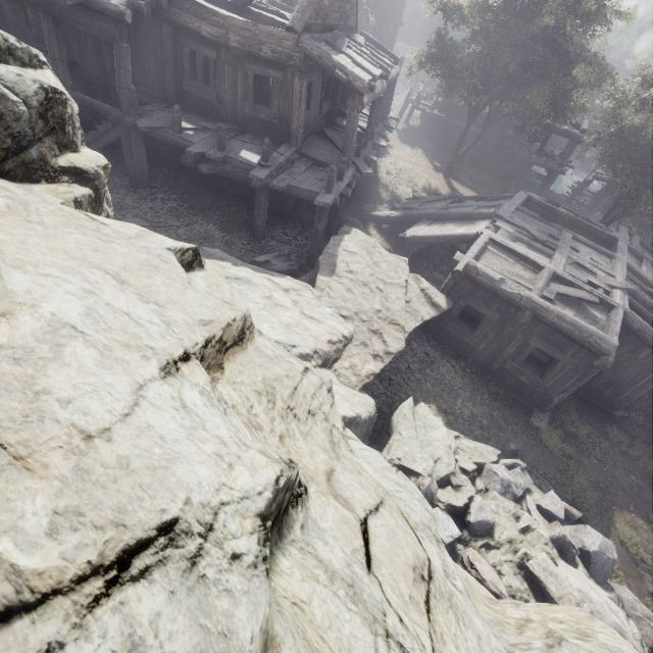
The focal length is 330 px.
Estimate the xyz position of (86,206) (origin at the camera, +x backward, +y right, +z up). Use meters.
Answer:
(-4.74, -3.49, 1.74)

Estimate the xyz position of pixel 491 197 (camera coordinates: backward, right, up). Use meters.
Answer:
(-16.64, 8.40, 6.58)

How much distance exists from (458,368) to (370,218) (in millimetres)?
8666

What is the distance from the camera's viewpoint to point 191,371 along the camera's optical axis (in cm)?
176

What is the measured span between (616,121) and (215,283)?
21.8 metres

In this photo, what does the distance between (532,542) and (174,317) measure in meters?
8.23

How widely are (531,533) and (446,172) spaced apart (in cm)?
2393

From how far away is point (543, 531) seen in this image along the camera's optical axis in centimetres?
689

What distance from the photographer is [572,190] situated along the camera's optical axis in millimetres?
34062

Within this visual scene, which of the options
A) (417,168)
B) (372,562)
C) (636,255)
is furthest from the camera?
(417,168)

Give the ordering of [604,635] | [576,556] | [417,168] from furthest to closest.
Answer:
[417,168] > [576,556] > [604,635]

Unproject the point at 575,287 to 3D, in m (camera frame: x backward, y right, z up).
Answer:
(-10.27, 7.85, 1.24)

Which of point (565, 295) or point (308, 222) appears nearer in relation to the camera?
point (565, 295)

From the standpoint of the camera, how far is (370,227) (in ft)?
51.4

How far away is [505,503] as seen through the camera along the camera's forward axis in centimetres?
730

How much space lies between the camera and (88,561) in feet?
2.78

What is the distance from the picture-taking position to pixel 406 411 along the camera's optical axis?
8320 mm

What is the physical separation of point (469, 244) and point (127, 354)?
39.6 ft

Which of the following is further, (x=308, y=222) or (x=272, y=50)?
(x=308, y=222)

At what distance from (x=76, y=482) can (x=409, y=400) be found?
8468 millimetres

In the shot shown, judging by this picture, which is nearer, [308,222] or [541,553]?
[541,553]

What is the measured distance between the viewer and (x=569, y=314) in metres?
9.09

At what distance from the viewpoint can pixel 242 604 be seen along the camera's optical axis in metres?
1.02
